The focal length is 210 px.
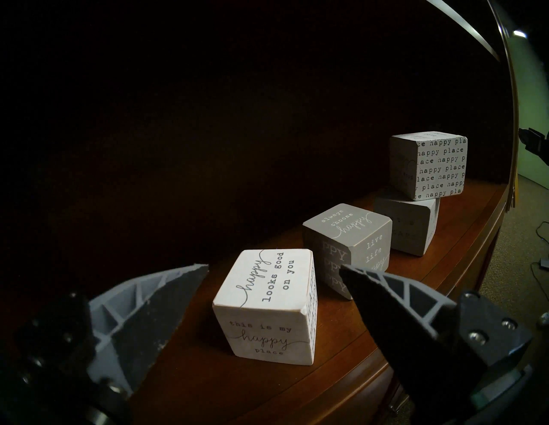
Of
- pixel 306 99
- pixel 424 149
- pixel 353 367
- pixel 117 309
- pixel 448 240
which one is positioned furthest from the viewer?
pixel 306 99

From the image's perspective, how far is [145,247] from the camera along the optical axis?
33.6cm

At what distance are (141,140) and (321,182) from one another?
35.7 cm

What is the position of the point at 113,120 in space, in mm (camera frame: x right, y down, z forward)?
(-229, -131, 265)

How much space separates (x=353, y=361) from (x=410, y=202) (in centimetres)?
19.9

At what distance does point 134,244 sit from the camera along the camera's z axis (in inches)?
12.81

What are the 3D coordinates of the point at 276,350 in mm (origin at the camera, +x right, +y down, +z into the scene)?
(4, 122, 171)

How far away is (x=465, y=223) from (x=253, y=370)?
1.259ft

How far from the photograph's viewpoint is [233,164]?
367 millimetres

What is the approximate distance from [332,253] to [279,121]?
271 millimetres

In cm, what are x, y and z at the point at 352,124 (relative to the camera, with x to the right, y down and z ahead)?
(18.3, -20.0, 46.2)

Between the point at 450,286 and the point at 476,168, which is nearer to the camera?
the point at 450,286

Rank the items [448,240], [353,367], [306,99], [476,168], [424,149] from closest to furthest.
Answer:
[353,367] < [424,149] < [448,240] < [306,99] < [476,168]

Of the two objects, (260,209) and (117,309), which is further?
(260,209)

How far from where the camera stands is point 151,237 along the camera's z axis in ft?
1.104

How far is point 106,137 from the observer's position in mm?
266

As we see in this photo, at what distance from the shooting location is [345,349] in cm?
17.7

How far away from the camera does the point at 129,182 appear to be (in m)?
0.299

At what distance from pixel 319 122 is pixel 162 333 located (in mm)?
442

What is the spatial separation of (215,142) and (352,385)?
37.0 centimetres

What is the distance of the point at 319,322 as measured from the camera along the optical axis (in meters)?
0.211

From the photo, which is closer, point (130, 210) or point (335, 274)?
point (335, 274)

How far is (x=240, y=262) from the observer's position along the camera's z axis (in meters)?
0.206
